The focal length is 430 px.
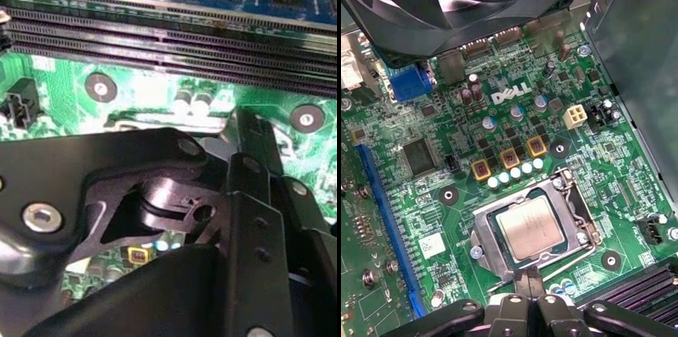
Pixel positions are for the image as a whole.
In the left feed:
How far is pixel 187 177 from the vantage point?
0.364 ft

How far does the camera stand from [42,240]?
7.1cm

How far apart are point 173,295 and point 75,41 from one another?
99 millimetres

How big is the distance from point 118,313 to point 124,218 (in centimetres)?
4.5

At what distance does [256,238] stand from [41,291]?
41 millimetres

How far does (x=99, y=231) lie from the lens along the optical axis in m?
0.104

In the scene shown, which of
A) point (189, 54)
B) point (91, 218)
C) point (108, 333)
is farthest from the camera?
point (189, 54)

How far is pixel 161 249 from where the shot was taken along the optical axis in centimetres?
19.8

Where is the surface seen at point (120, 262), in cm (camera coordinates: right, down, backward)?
(-2.4, 4.7, -22.1)

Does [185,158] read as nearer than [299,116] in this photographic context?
Yes

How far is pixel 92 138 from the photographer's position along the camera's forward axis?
100mm

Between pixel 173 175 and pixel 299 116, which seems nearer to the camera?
pixel 173 175

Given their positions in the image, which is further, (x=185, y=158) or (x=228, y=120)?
(x=228, y=120)

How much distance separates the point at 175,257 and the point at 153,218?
0.031 metres

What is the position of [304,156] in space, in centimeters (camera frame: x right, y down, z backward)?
(5.2, -0.5, -15.9)

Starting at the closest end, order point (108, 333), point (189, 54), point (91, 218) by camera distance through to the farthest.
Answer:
point (108, 333) < point (91, 218) < point (189, 54)

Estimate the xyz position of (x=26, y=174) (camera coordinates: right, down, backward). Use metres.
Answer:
(-0.026, 0.001, -0.082)

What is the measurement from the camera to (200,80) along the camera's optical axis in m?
0.150

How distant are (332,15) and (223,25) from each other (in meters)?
0.043

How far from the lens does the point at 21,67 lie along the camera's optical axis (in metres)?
0.163

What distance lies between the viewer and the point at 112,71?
0.510 feet

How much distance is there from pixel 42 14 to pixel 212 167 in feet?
0.244

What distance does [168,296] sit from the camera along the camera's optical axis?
0.244 feet
